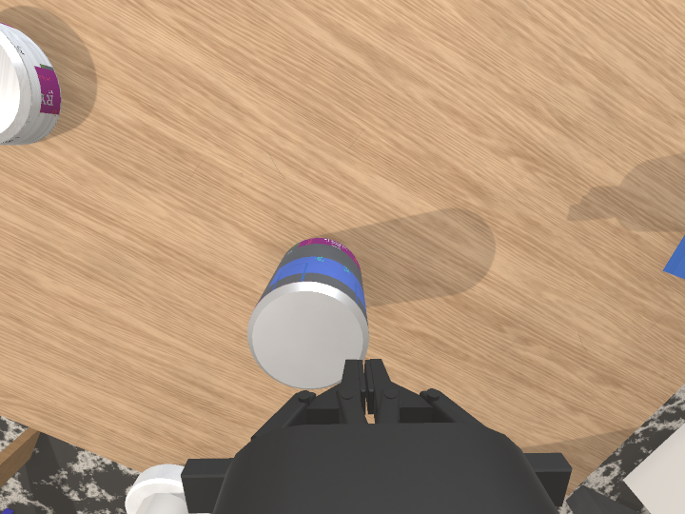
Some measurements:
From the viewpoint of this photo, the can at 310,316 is 20.1 cm away.
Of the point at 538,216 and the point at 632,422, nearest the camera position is the point at 538,216.
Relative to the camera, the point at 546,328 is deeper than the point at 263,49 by 6.8 cm.
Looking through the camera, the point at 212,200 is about 29.1 cm away.
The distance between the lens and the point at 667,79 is 26.1 cm.
